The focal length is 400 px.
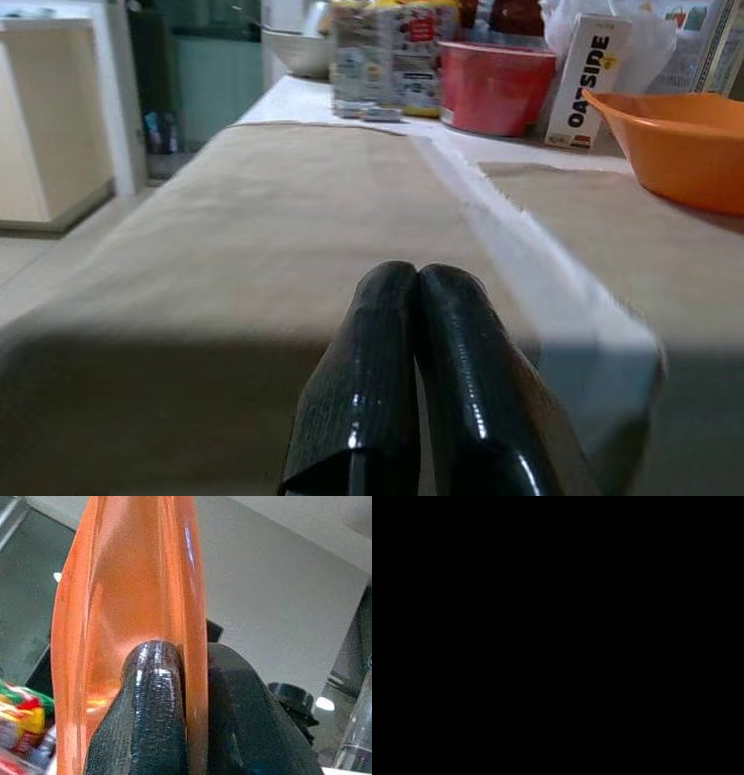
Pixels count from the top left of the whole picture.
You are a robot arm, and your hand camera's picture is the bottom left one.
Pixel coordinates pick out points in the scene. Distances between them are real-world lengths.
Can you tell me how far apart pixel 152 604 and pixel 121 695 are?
2.60 inches

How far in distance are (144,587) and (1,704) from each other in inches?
20.88

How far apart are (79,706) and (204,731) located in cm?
11.3

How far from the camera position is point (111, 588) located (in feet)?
0.518

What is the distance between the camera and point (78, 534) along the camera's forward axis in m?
0.205

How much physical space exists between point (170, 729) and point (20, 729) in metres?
0.549

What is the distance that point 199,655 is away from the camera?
77 mm

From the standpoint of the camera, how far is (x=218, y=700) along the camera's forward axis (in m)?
0.071

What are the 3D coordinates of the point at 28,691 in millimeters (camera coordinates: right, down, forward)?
(-265, 94, 657)

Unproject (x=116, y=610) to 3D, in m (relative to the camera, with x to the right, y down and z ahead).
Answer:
(-0.027, -0.010, 0.155)

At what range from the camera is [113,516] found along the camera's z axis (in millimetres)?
159

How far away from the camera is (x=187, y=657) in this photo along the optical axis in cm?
7.7

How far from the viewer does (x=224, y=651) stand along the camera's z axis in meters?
0.082

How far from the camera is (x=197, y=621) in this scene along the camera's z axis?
0.080 meters

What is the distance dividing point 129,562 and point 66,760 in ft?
0.308

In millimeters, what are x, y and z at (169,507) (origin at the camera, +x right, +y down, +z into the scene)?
(-4, -31, 95)

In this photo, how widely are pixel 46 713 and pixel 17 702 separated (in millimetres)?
50

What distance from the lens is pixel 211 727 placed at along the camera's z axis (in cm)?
6.9
